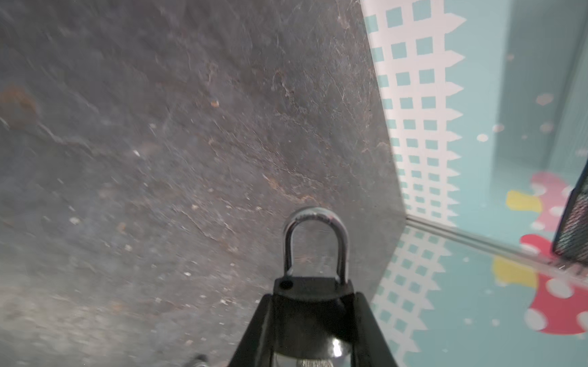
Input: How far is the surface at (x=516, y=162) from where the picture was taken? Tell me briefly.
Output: Estimated at 467 millimetres.
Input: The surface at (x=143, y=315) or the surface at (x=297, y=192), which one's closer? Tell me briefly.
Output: Looks like the surface at (x=143, y=315).
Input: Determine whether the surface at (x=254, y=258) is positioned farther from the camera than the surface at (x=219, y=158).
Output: Yes.
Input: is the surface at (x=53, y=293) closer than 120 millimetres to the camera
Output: No.
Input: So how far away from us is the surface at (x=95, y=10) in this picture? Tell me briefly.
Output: 186 millimetres from the camera.
